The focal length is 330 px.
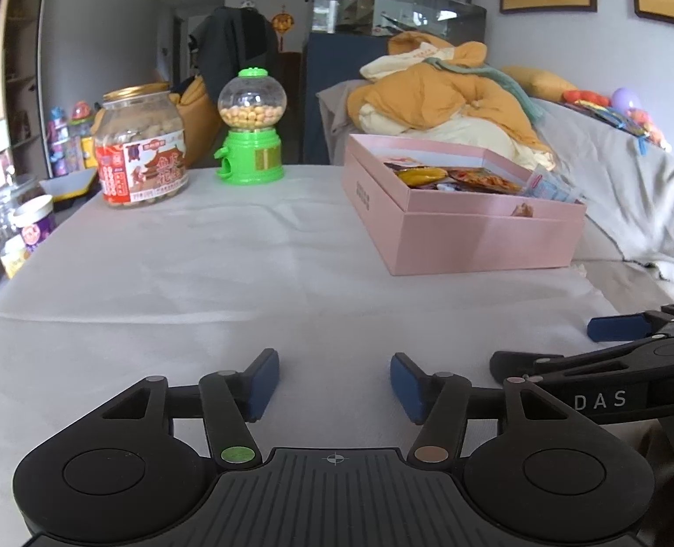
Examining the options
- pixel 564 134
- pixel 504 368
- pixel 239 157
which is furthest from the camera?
pixel 564 134

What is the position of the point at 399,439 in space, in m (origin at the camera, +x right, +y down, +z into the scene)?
(0.028, 0.074, 0.131)

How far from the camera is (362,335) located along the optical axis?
0.611 feet

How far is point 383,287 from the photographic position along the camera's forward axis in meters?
0.227

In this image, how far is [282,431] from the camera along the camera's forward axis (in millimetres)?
131

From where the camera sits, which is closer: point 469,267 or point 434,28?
point 469,267

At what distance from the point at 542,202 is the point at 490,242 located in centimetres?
6.0

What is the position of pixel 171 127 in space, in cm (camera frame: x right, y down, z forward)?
(-19.1, -17.1, 31.9)

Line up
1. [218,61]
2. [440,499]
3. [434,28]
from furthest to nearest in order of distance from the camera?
[434,28] > [218,61] > [440,499]

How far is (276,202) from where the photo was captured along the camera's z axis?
1.116 feet

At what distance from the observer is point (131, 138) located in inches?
11.28

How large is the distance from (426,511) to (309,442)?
95mm

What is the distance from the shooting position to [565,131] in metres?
0.828

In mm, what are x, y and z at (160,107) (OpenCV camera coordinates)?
(-204, -193, 305)

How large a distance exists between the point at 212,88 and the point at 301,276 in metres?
1.312

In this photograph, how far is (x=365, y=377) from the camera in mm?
161

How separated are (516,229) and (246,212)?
0.819ft

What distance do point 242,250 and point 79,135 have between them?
320.8 cm

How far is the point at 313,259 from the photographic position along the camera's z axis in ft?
0.823

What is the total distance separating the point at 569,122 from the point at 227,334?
118.2 centimetres

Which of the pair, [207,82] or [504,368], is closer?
[504,368]

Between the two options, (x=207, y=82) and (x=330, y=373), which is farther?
(x=207, y=82)

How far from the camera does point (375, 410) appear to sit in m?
0.144
